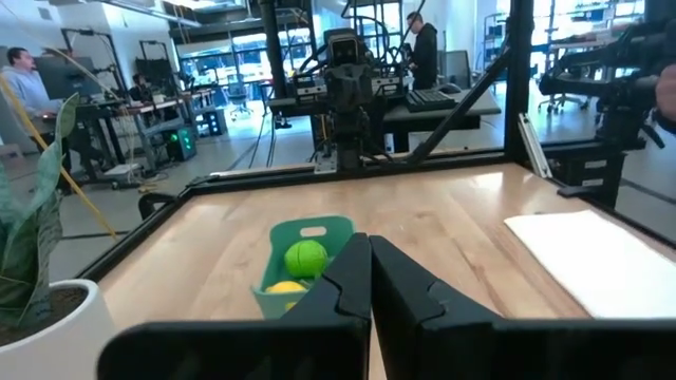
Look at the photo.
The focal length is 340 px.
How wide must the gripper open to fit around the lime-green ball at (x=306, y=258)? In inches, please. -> 1.9
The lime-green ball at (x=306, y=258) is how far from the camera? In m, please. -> 0.390
